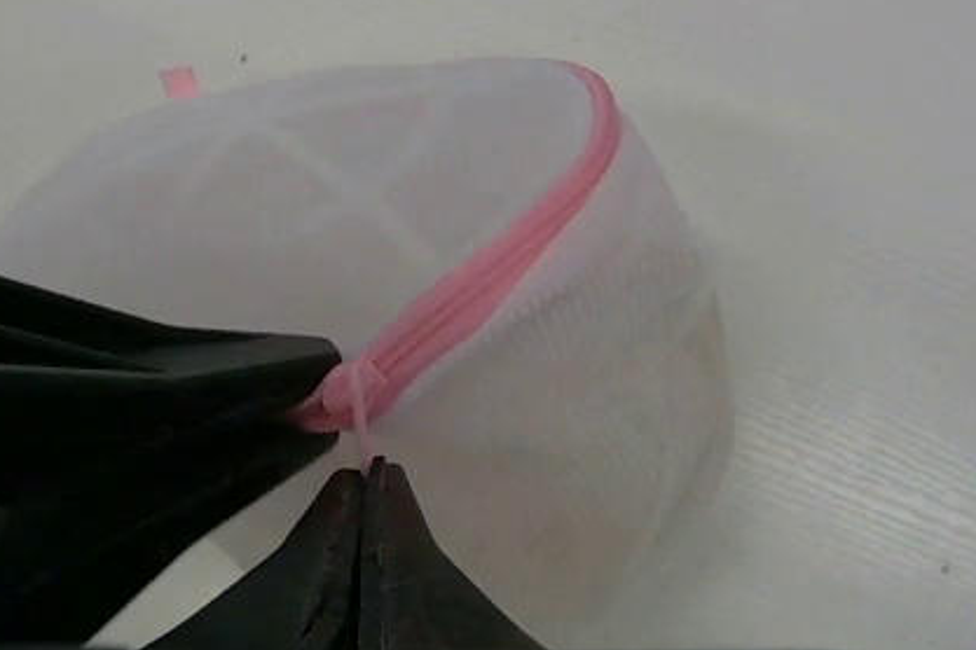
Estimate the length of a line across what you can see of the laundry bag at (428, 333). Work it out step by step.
Real size ≈ 22.8 cm
Opposite edges: (226, 94), (625, 565)
Apparent size = sqrt((625 - 226)^2 + (565 - 94)^2) = 617 px
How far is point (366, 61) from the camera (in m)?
0.350
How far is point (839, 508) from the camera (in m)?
0.291
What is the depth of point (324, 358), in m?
0.158
